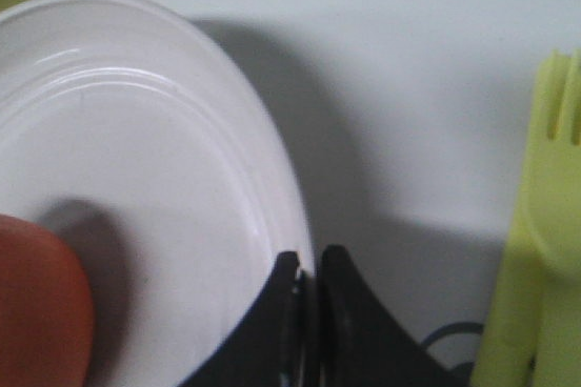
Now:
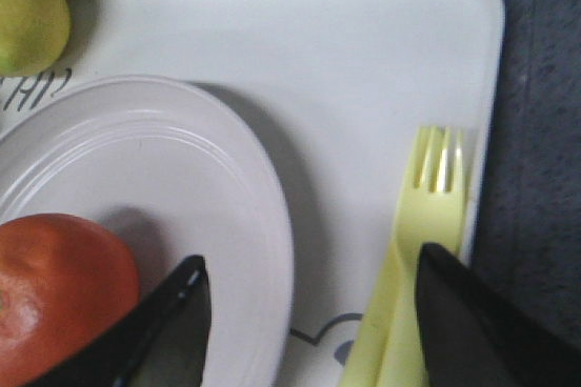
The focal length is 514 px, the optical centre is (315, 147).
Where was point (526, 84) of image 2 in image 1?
out of view
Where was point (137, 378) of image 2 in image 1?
on the gripper
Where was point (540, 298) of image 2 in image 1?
out of view
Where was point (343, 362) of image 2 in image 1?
out of view
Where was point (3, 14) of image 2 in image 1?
out of view
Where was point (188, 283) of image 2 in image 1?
on the gripper
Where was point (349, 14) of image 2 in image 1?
out of view
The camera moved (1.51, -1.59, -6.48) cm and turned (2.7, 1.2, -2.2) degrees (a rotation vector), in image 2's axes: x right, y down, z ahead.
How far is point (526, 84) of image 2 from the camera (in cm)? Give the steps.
Match in image 1: out of view, so can't triangulate
Depth ≈ 20.1 cm
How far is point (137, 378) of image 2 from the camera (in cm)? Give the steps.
Match in image 1: it moves with the camera, so can't triangulate
Depth ≈ 7.1 cm
